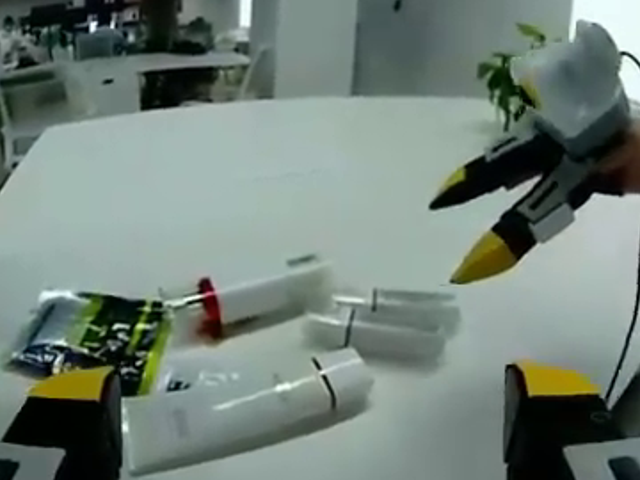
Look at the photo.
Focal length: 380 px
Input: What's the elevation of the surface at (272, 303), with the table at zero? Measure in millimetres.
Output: 17mm
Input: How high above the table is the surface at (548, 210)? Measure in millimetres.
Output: 162mm
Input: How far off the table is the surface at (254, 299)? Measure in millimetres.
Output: 26mm
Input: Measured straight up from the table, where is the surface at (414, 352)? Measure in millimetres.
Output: 0mm
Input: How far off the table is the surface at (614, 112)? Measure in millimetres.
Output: 237mm
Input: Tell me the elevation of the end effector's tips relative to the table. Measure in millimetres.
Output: 157mm
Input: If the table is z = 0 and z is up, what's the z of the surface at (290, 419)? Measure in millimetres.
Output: 16mm
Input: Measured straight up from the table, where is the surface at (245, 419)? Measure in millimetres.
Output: 20mm
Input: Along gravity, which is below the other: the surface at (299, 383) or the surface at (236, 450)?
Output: The surface at (236, 450)
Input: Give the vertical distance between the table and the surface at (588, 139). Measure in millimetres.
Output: 215mm
